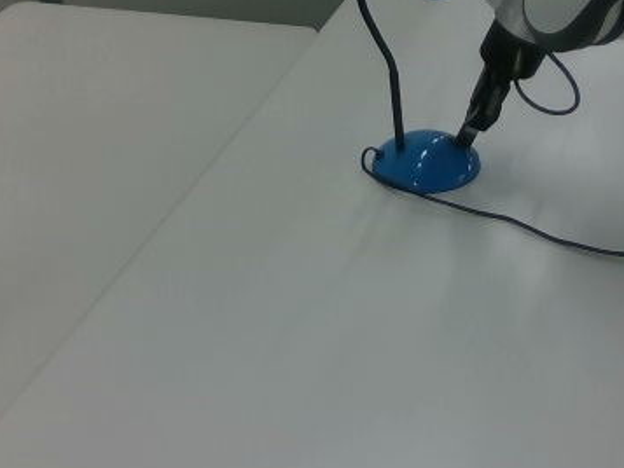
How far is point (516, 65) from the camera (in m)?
1.250
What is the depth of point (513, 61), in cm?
124.7
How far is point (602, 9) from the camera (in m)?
1.045
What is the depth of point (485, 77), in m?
1.292
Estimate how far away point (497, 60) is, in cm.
125.4
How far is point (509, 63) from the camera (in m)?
1.250
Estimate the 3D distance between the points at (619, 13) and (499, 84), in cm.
21.7
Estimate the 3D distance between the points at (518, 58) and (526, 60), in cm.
1.1
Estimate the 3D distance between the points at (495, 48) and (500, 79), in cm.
3.8
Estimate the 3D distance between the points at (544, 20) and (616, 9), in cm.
7.0
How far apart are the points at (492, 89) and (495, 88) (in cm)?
0.6
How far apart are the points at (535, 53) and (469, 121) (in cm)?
11.9
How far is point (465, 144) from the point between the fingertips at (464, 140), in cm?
1.4
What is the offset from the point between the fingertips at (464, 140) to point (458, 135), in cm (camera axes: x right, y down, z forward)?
-0.9, -0.5, -1.3
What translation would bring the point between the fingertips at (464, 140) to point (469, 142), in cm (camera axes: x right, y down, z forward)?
0.4, 0.4, -1.8
